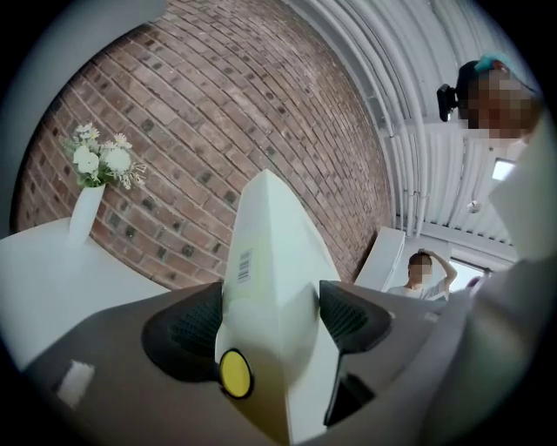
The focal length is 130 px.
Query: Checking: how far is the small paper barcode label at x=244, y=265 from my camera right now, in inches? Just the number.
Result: 3.6
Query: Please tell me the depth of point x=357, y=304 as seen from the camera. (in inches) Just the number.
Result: 2.0
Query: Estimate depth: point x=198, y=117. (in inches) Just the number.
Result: 12.6
